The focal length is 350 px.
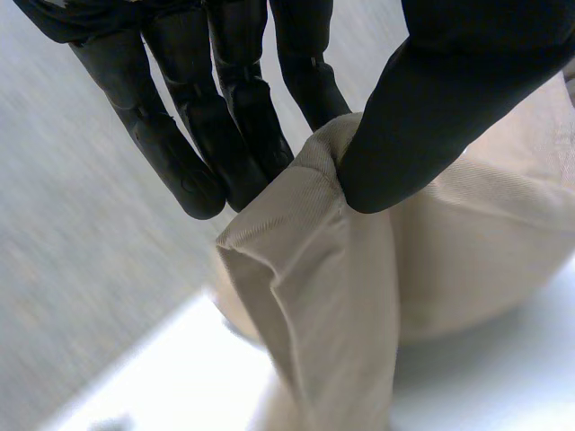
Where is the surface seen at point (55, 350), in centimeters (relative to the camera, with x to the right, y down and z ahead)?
(-35.3, 20.0, 52.9)

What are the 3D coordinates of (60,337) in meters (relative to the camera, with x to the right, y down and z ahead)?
(-0.347, 0.181, 0.532)

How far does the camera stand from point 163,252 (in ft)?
1.988

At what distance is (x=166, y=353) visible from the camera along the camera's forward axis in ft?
1.710

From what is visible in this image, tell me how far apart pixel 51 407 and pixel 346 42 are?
89.5 cm

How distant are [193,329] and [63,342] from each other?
19.9cm

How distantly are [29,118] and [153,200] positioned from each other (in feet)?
0.694

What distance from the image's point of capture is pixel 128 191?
22.88 inches

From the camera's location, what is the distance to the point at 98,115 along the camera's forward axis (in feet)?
1.844

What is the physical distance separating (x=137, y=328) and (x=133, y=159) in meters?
0.282

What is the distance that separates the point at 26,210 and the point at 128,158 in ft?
0.536

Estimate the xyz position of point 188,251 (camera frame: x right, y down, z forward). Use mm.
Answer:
(-178, 59, 627)

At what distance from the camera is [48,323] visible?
52.5cm

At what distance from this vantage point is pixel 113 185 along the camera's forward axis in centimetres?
57.0

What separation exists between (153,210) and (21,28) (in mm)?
326

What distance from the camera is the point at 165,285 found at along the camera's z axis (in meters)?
0.607

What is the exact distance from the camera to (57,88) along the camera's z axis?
0.537m

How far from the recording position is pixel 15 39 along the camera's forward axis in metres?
0.515
